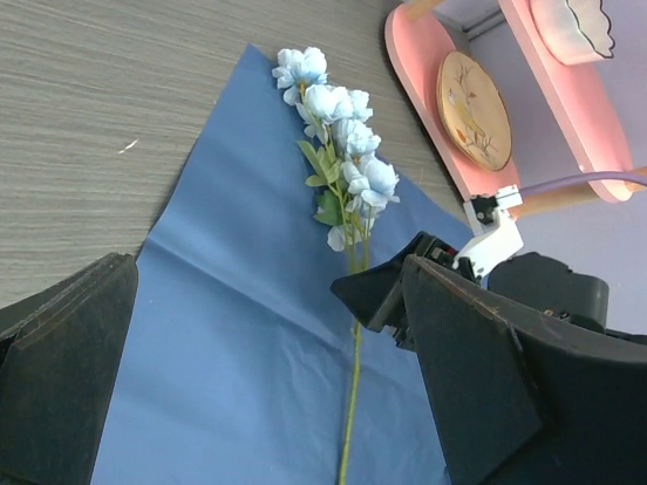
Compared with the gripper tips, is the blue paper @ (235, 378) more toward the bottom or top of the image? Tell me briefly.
The blue paper @ (235, 378) is nearer the bottom of the image than the gripper tips.

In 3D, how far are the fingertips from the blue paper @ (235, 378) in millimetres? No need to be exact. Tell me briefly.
approx 305 mm

